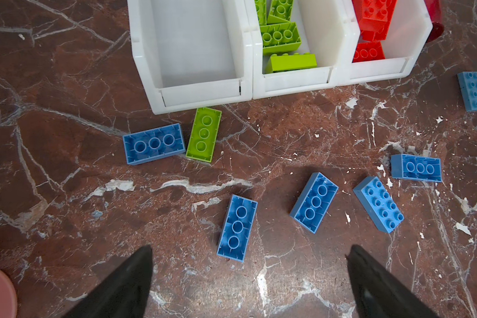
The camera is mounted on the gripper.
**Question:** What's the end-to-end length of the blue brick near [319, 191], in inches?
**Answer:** Approx. 2.6 inches

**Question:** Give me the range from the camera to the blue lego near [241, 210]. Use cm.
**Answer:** Approx. 25.7 centimeters

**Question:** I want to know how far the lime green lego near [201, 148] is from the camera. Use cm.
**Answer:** Approx. 27.0 centimeters

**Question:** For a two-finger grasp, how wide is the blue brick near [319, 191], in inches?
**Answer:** Approx. 1.5 inches

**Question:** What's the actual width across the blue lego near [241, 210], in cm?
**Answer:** Approx. 3.3 centimeters

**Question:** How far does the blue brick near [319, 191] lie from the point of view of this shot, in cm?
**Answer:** Approx. 28.0 centimeters

